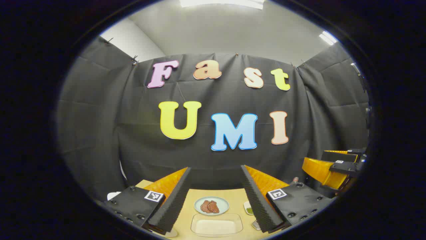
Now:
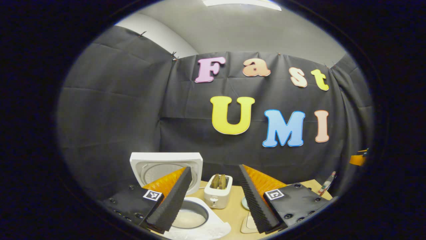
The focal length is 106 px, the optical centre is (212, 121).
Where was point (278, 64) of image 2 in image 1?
[233, 65]
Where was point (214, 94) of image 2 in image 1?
[163, 99]
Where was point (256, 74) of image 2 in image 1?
[206, 77]
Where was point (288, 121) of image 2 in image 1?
[238, 124]
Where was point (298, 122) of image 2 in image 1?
[249, 125]
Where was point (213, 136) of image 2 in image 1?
[165, 140]
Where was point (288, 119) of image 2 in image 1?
[238, 122]
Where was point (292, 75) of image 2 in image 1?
[247, 75]
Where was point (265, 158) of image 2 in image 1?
[217, 162]
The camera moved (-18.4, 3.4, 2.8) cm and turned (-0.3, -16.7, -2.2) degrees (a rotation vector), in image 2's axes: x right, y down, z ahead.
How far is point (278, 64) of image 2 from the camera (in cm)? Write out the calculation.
Same point in image 1: (233, 65)
Lens distortion: too large to triangulate
Estimated depth ≈ 76.5 cm
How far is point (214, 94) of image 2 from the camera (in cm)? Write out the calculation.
Same point in image 1: (163, 99)
Lens distortion: too large to triangulate
Estimated depth ≈ 92.0 cm
